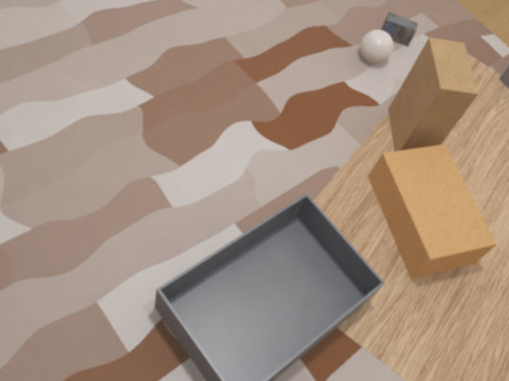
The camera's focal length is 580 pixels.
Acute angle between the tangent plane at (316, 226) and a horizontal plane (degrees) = 90 deg
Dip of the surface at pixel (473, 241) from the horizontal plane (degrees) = 0 deg
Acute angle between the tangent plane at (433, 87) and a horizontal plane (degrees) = 90 deg
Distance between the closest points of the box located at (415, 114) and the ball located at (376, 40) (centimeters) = 8.8 cm
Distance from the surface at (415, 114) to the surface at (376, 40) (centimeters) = 18.8 cm
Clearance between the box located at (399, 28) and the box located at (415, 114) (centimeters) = 15.6 cm
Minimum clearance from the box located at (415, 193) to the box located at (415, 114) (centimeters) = 1.2 cm
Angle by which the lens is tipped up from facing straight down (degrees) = 32 deg
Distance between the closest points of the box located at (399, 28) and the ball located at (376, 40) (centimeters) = 3.4 cm
